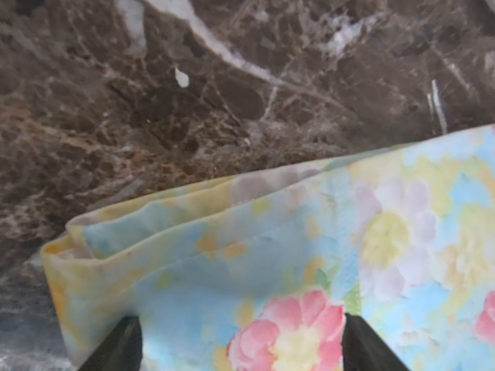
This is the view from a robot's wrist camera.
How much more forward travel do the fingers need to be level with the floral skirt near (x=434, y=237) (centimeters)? Around 4.1 centimeters
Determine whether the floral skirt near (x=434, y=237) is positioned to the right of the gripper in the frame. Yes
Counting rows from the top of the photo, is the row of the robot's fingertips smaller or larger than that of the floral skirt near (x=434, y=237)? Larger
